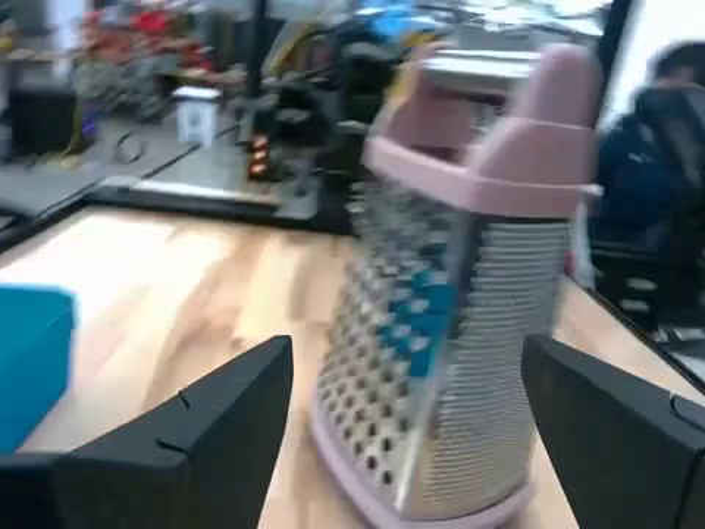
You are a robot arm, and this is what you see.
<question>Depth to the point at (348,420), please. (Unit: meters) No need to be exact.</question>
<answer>0.29</answer>
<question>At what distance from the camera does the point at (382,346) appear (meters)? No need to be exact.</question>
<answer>0.27</answer>
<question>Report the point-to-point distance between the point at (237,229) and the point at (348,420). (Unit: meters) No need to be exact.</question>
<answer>0.47</answer>
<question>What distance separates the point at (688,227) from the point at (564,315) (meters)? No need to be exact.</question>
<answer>0.39</answer>
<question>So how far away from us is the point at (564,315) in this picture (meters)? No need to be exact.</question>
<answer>0.57</answer>
